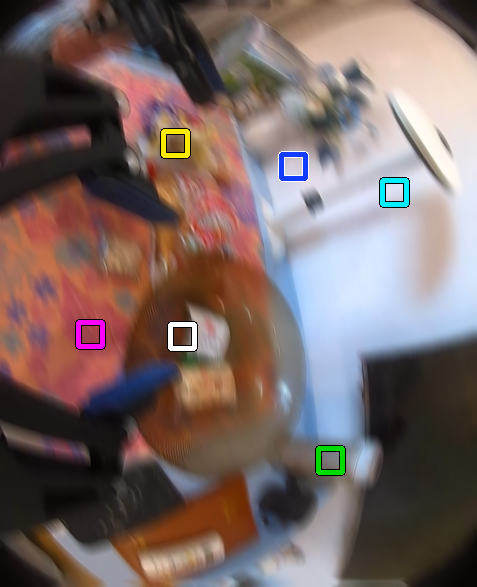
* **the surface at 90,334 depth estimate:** 21.0 cm.
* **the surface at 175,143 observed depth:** 26.1 cm.
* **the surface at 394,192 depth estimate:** 33.4 cm.
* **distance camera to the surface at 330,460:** 26.2 cm.
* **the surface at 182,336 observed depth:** 28.6 cm.
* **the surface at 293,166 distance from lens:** 51.1 cm.
